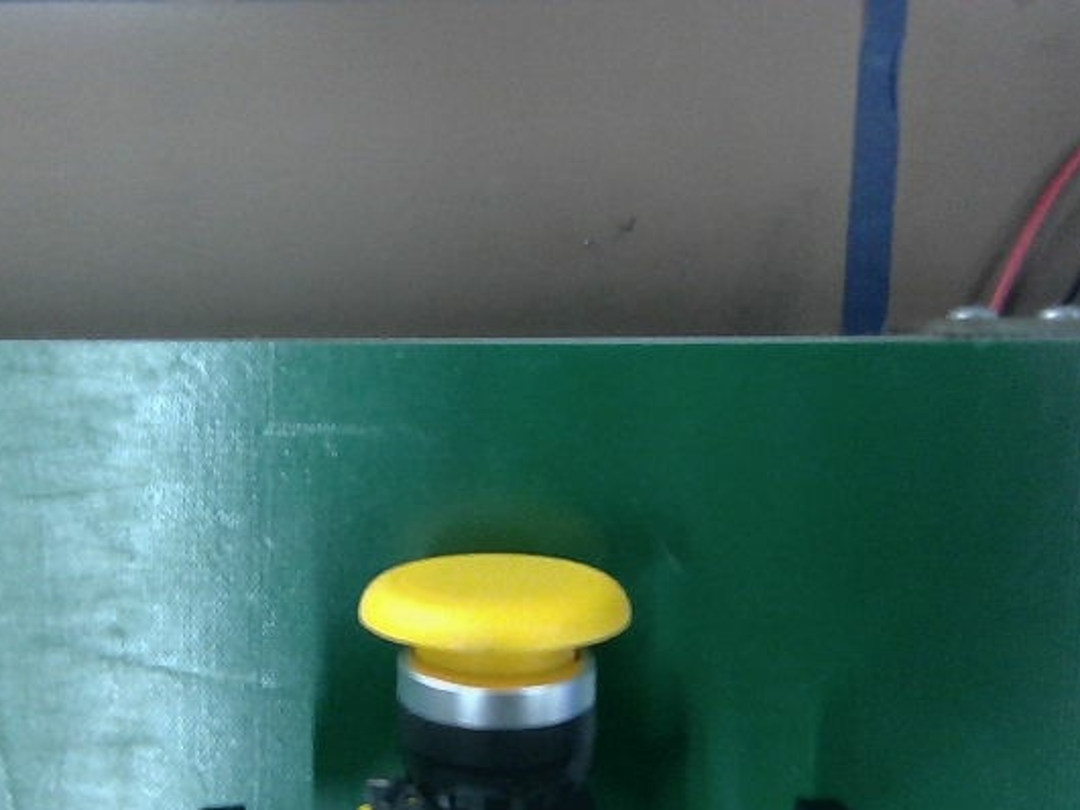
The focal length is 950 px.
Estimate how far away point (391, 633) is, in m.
0.15
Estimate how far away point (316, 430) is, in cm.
16.2
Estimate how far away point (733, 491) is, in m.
0.16
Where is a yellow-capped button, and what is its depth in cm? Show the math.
Position in the image: (489, 619)
Edge pixels: (361, 618), (629, 618)
Size in pixels = 629 - 361 = 268 px
True size ≈ 4.3 cm
Depth = focal length × true size / size in pixels = 950 × 4.3 / 268 = 15.2 cm
